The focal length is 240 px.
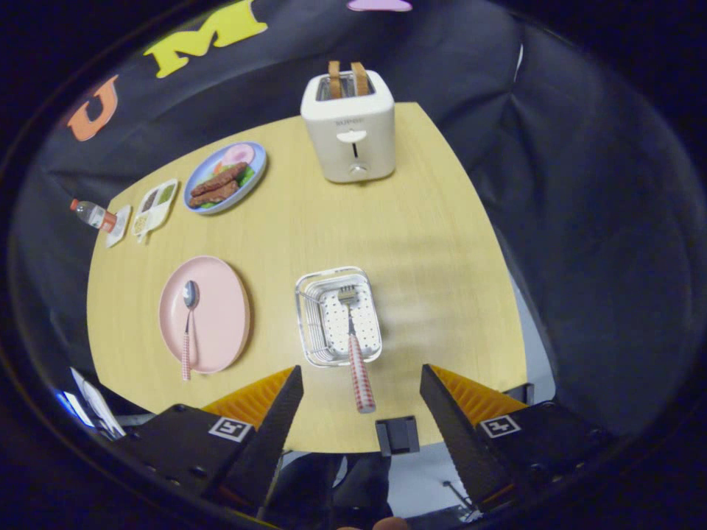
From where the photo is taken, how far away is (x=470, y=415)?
7.3cm

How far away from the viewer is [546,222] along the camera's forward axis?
57.8 centimetres

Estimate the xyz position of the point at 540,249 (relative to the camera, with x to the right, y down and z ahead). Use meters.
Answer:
(0.662, -0.068, 0.651)

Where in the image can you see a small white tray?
(154,207)

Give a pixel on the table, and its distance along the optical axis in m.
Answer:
[434,250], 0.327 m

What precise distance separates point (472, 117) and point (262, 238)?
0.789 metres

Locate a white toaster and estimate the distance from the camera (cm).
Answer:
(349,136), 26.0 cm

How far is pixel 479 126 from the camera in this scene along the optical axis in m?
0.601

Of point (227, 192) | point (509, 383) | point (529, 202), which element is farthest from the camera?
point (529, 202)

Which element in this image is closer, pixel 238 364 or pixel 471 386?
pixel 471 386

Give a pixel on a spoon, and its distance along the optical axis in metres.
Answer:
(188, 324), 0.326 metres

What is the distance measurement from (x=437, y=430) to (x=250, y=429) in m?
0.299

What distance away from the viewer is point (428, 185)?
372 millimetres

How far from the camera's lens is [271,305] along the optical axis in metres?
0.330

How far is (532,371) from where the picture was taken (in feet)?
2.473

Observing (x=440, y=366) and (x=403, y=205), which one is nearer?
(x=440, y=366)

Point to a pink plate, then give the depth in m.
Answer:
(220, 324), 0.323 m

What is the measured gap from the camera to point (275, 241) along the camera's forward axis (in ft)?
1.200

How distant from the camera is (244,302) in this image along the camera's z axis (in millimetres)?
306

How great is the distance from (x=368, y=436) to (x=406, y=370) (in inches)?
5.14

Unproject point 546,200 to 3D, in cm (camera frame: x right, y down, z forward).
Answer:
(60.6, -24.3, 53.9)

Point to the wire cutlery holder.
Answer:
(310, 324)

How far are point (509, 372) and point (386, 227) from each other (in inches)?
12.16
